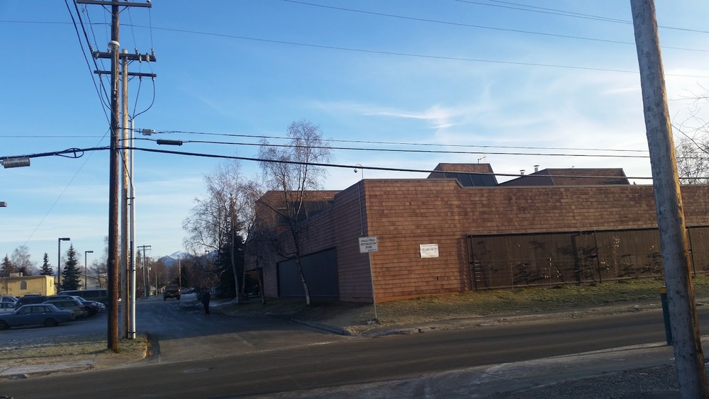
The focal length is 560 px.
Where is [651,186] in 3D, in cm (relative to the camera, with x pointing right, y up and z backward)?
(1672, 76, -3148)

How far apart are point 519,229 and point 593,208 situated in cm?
483

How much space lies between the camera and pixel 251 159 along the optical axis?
1702 cm

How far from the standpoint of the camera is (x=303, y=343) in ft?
61.2

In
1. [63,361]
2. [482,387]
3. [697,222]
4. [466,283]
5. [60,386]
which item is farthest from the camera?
[697,222]

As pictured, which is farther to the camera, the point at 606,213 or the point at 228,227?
the point at 228,227

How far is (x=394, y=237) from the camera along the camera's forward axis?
2602 cm

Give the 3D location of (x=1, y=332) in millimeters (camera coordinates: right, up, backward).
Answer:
(-20137, -7569, -31906)

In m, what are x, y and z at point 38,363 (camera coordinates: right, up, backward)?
(-9.31, -4.85, -16.47)

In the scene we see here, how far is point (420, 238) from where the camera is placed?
1041 inches

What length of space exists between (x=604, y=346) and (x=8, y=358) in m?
17.8

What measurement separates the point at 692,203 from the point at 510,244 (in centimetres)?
1270

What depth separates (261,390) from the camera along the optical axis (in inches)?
414

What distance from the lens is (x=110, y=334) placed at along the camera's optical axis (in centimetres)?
1850

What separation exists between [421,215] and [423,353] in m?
13.2

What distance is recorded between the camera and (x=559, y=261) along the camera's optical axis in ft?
93.9

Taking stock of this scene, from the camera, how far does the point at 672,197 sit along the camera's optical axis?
6.72 meters

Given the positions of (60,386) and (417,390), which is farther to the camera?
(60,386)

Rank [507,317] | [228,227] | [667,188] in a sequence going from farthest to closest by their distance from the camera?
[228,227], [507,317], [667,188]

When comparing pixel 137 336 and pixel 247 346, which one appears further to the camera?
pixel 137 336

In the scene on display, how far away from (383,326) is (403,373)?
31.6 feet

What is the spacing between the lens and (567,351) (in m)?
13.2

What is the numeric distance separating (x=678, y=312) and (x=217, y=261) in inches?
2276
